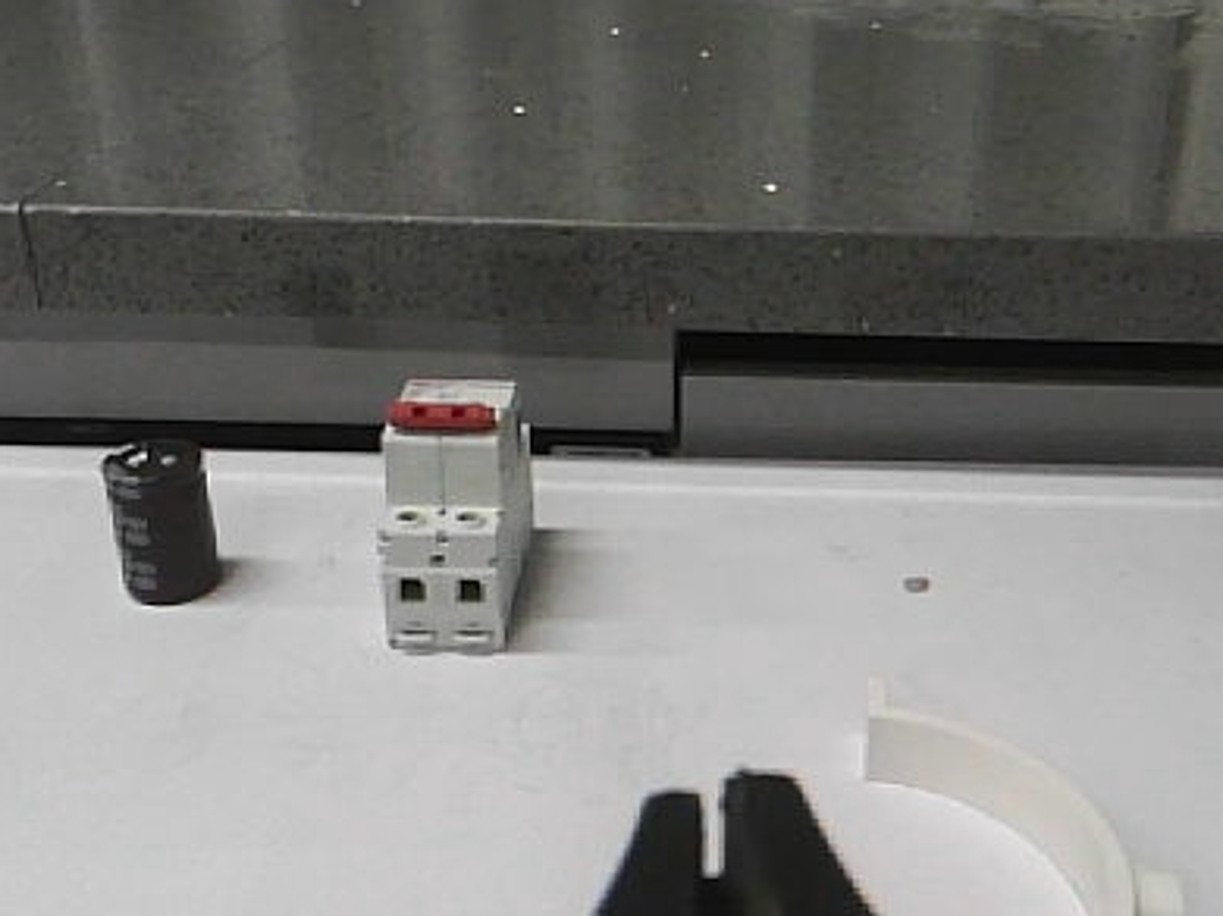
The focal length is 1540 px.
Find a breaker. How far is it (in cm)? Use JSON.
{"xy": [456, 437], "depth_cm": 45.4}
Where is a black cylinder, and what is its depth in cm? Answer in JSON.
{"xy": [158, 487], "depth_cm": 47.9}
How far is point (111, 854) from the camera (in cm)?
39.2
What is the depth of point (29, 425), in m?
0.595
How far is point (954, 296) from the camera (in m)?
0.538
